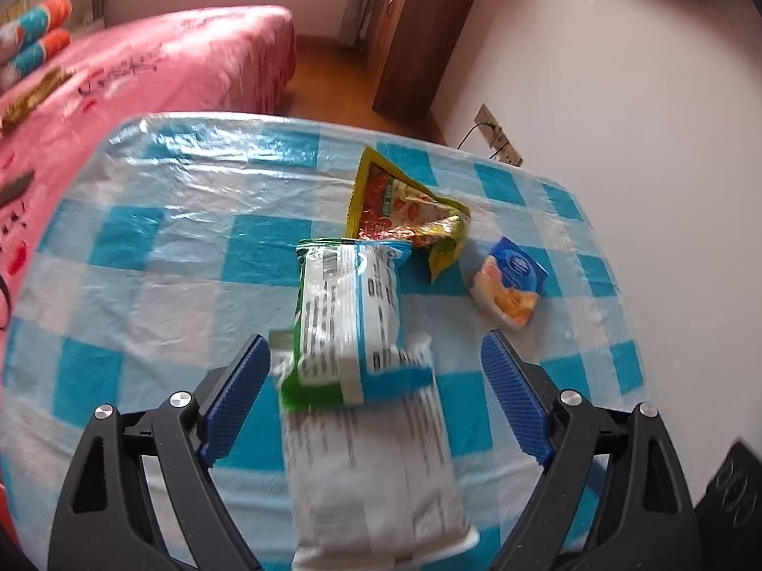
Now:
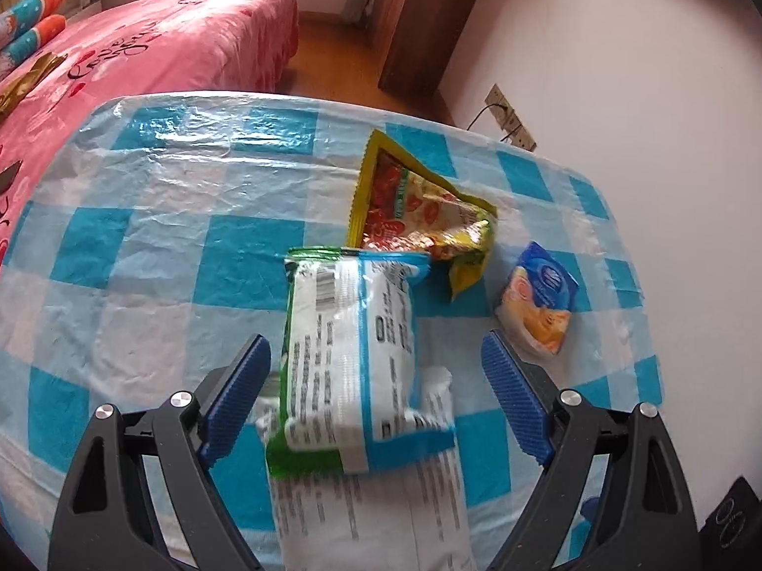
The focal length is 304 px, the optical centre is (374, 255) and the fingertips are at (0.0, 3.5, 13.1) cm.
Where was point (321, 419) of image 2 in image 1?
[326, 354]
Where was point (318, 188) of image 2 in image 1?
[322, 195]
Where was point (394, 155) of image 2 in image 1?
[383, 167]
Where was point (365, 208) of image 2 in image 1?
[360, 209]
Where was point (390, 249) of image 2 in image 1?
[379, 239]
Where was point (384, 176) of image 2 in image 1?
[374, 184]
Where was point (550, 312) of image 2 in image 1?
[518, 292]
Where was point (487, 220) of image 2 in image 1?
[458, 216]
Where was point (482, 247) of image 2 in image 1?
[454, 236]
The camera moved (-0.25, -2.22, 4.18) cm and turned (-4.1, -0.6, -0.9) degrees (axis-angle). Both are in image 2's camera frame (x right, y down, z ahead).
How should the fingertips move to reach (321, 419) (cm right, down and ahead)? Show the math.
Match in image 1: (326, 354)
Lens distortion: too large to triangulate
Depth ~ 9.3 cm
Right of the camera ~ -1.8 cm
Down from the camera ~ 5.7 cm
From the fingertips = (right, down, depth) - fingertips = (-1.8, 5.7, 9.3) - (0.0, 3.5, 13.1) = (-1.8, 2.2, -3.8) cm
Between the fingers? maybe
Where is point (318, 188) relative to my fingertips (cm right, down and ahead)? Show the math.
Match in image 1: (322, 195)
Lens distortion: small
With the camera's turn undone = (322, 195) rotated by (4.1, 0.6, 0.9) degrees = (326, 171)
Shift in y = 171 - 188 = -17 px
Pixels from centre = 171 - 255 = -84 px
Depth = (focal length * move down - pixels from centre * move ahead) / shift = (304 * (-2.22) - (-84) * 4.18) / (-17) = (-674.88 - (-351.12)) / (-17) = -323.76 / (-17) = 19.0 cm
Right of the camera = (x - centre x) * depth / focal length = (318 - 374) * 19.0 / 304 = -3.5 cm
Down from the camera = (y - centre y) * depth / focal length = (188 - 255) * 19.0 / 304 = -4.2 cm
From the fingertips = (right, down, depth) - fingertips = (-3.5, -4.2, 19.0) - (0.0, 3.5, 13.1) = (-3.5, -7.7, 5.9) cm
Between the fingers? no
